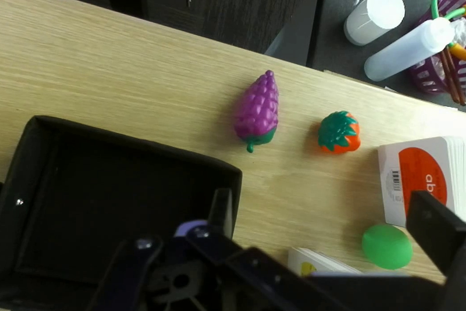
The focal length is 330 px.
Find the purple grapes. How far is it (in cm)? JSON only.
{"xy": [260, 109], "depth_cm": 30.7}
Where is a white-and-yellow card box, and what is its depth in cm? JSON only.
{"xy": [316, 263], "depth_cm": 29.3}
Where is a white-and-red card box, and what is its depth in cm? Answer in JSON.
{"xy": [414, 173], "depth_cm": 33.3}
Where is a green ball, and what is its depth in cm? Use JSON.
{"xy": [387, 246], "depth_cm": 34.8}
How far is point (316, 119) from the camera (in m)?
0.37
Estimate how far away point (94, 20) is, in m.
0.31
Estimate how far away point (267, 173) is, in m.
0.35
